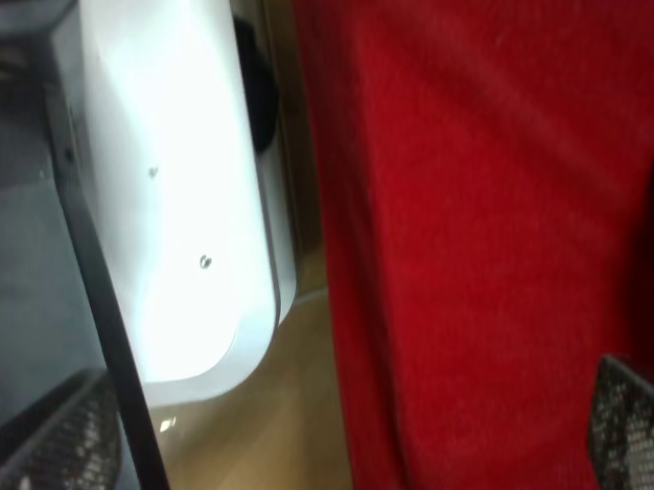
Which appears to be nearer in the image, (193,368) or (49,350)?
(49,350)

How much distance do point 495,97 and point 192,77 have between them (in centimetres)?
24.0

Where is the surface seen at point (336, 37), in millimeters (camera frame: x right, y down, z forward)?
(4, -88, 271)

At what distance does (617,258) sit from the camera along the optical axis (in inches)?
10.46

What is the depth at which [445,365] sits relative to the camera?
272mm

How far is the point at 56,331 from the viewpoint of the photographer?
0.27 metres

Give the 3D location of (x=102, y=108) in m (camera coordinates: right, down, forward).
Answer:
(-0.152, -0.093, 0.436)

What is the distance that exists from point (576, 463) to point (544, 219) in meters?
0.10

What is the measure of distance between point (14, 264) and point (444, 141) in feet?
0.62

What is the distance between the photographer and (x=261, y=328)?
1.527ft

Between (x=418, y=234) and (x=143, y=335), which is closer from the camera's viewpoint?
(x=418, y=234)

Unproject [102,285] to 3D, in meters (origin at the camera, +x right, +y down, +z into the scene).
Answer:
(-0.097, 0.018, 0.278)

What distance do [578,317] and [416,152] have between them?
97 millimetres

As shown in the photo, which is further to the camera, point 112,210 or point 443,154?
point 112,210

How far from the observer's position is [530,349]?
27.0 centimetres

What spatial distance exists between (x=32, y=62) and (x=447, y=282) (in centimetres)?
19.1

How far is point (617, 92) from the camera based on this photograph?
26.0 cm

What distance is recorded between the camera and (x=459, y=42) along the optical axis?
26.1 cm

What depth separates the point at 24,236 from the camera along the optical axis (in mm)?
277

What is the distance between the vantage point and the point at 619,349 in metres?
0.27

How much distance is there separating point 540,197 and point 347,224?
88 mm
